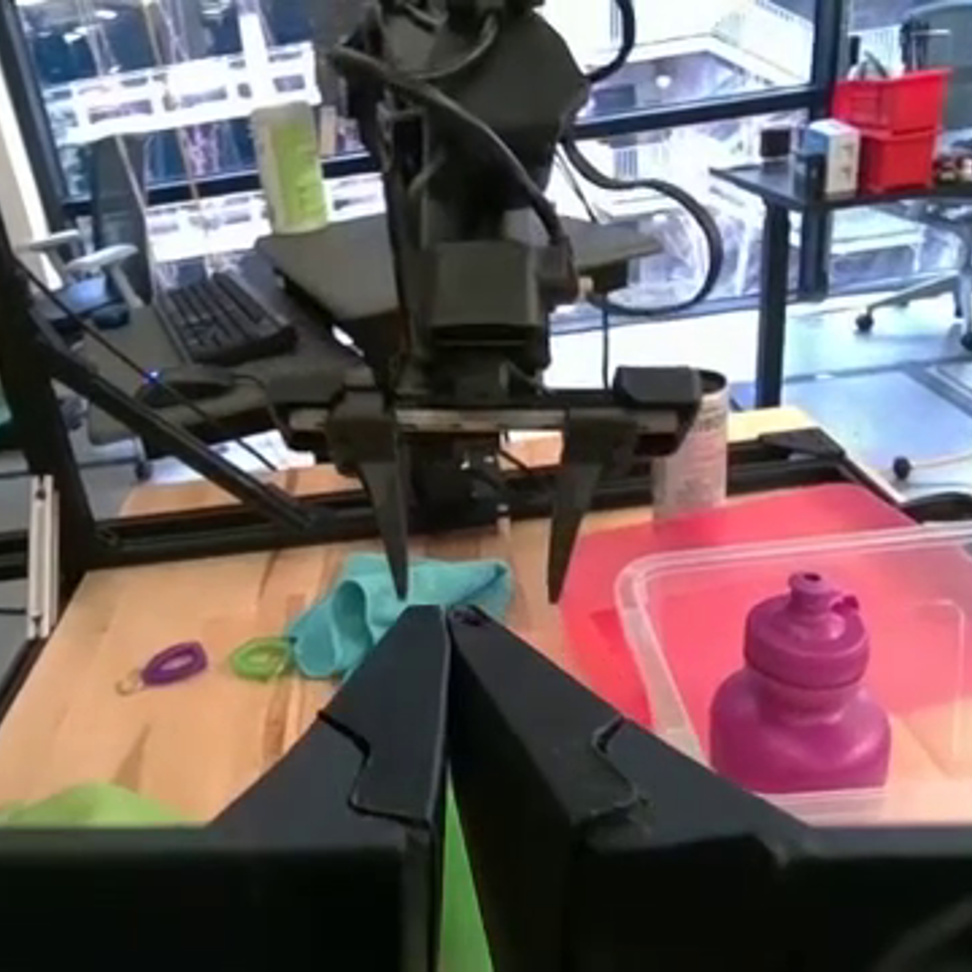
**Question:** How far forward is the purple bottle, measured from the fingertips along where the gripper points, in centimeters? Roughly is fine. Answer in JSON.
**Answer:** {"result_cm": 19}

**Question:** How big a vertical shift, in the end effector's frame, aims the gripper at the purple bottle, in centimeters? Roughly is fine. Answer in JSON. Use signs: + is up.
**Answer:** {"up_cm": -15}

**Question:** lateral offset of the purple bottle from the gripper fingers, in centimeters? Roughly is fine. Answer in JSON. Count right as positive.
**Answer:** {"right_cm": 16}

